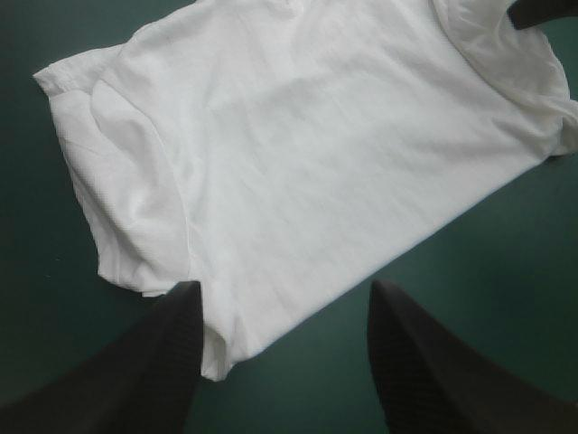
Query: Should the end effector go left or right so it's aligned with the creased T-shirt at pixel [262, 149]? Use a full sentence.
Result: In this image, the creased T-shirt sits on the gripper's left.
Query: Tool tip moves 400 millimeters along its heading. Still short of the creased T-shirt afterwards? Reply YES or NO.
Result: NO.
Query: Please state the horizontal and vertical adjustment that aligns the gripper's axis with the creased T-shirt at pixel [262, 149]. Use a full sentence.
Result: In the end effector's frame, pointing the fingers straight at the creased T-shirt at pixel [262, 149] calls for a shift of 19 millimeters to the left and 28 millimeters down.
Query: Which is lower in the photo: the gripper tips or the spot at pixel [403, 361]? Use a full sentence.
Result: In the photo, the spot at pixel [403, 361] appears lower than the gripper tips.
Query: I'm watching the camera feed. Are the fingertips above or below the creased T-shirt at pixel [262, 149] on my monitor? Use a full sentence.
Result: The fingertips appear below the creased T-shirt at pixel [262, 149] in the image.
